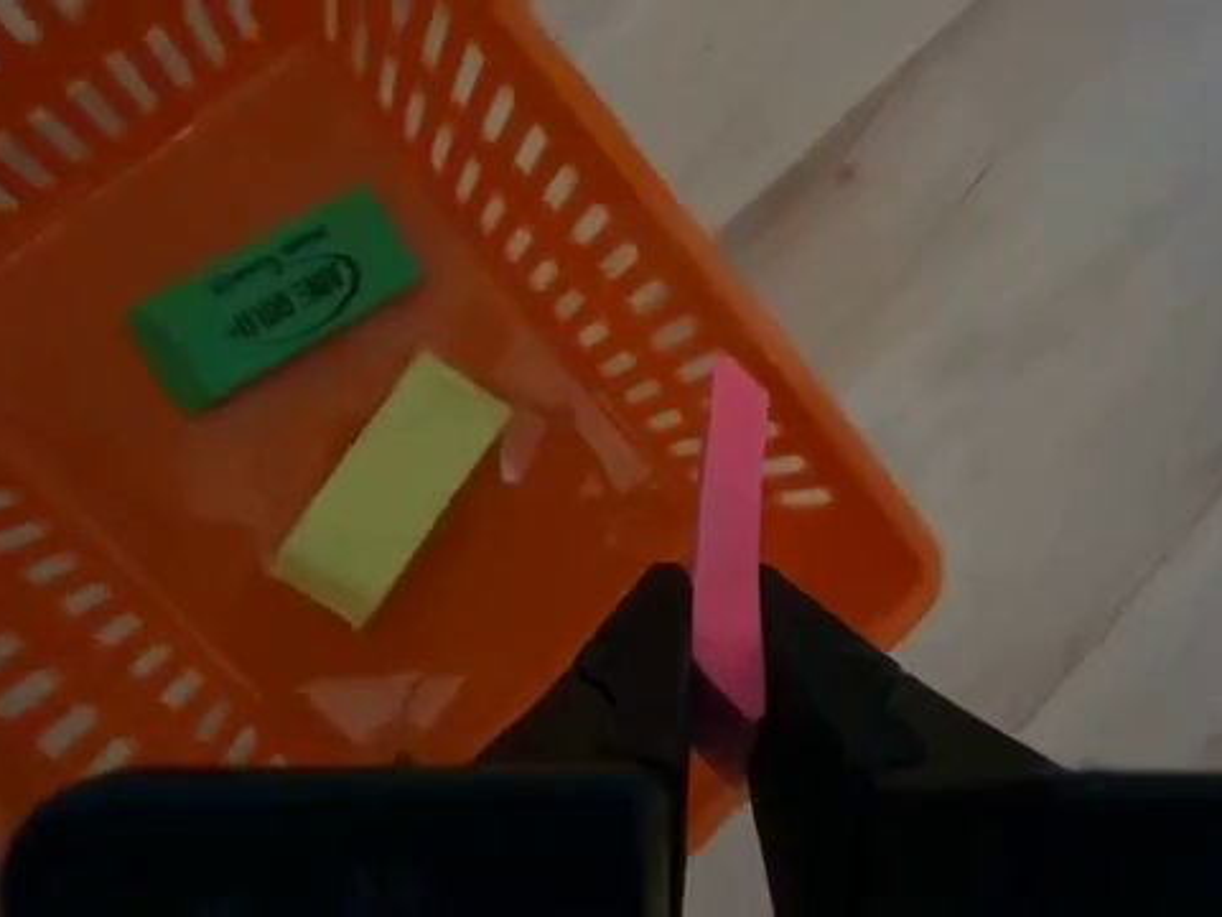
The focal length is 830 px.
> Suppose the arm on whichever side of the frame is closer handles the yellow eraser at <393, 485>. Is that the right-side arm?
no
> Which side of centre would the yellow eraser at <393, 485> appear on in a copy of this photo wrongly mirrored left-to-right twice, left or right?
left
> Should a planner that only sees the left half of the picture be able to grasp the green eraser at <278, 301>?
yes
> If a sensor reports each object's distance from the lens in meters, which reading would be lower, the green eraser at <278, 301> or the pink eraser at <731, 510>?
the pink eraser
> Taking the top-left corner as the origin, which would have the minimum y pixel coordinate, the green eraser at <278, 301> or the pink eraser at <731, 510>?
the green eraser
